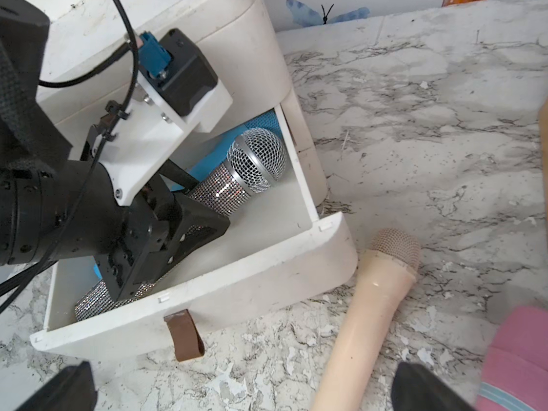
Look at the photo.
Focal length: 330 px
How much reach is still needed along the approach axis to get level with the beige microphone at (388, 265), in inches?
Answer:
6.4
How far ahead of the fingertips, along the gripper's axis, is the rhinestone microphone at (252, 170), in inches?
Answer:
6.5
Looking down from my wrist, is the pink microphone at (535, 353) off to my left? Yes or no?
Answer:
no
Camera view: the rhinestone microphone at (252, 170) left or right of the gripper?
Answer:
right
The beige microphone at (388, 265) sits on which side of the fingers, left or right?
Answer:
right
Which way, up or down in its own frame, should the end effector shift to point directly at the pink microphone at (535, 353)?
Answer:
down
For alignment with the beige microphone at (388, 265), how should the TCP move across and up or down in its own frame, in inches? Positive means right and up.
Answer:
5.1, -3.3
